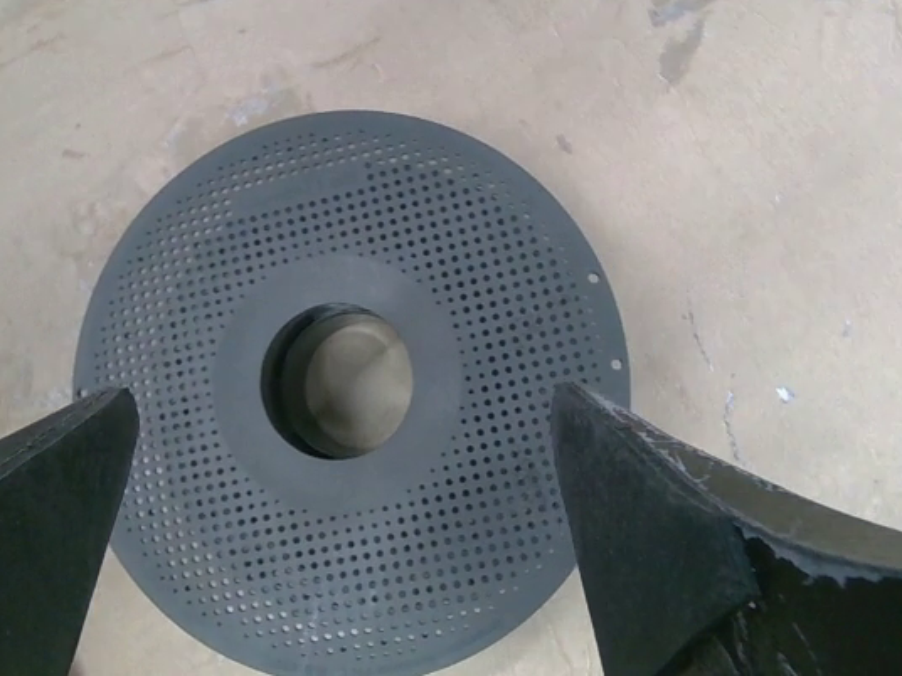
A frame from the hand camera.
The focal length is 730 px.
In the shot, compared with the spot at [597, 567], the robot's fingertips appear higher.
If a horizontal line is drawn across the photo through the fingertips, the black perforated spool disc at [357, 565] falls below it.
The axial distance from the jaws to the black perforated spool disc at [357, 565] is 1 centimeter.
